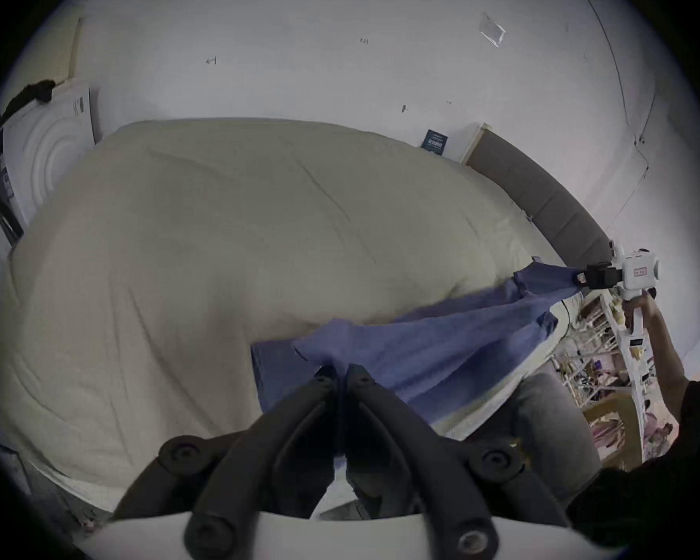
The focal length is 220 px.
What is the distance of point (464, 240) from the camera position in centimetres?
50.7

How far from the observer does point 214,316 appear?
8.45 inches

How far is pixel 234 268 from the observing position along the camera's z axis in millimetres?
257

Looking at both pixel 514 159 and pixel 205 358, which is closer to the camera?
pixel 205 358

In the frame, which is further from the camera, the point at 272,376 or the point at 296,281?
the point at 296,281

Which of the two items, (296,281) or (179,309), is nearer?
(179,309)

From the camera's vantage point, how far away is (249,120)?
65.8cm

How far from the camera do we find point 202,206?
0.302 metres

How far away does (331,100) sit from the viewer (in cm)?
81.0

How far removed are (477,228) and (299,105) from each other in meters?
0.916

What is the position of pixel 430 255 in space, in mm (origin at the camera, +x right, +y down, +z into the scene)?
(157, -48, 411)

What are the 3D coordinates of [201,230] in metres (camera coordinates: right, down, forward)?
(-0.221, -0.072, 0.273)

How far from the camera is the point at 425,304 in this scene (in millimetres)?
327

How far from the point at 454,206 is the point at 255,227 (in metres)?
0.591

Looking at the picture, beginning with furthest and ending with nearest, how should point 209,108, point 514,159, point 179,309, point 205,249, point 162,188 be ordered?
point 514,159 → point 209,108 → point 162,188 → point 205,249 → point 179,309

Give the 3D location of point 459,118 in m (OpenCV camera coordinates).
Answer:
(0.700, -1.012, 1.031)

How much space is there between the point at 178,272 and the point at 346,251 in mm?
245

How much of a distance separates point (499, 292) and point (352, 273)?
332mm

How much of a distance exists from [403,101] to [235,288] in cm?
123.7

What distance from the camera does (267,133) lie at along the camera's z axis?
1.926ft

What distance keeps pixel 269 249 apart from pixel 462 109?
146.5cm

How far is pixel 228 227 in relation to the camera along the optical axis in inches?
11.52

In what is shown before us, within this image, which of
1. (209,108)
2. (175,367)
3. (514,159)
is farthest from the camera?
(514,159)
